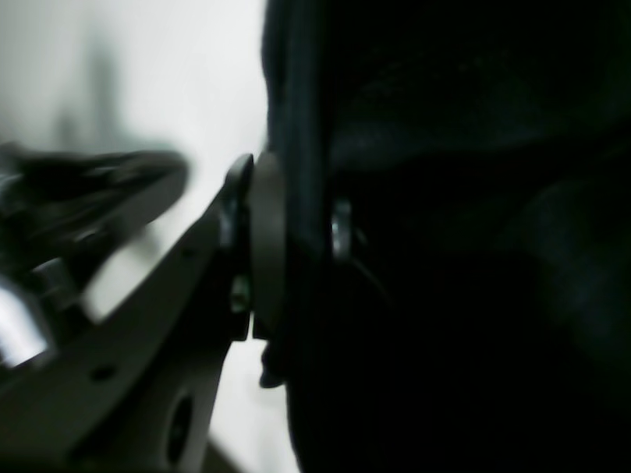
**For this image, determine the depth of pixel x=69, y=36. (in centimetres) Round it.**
33 centimetres.

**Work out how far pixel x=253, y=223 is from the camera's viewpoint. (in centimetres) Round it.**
9 centimetres.

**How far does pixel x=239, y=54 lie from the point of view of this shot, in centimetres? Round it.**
24 centimetres.

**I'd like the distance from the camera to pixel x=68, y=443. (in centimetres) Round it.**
4 centimetres.

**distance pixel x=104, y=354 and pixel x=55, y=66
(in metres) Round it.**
0.38 metres.

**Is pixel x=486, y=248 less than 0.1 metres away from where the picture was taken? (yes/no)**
No.

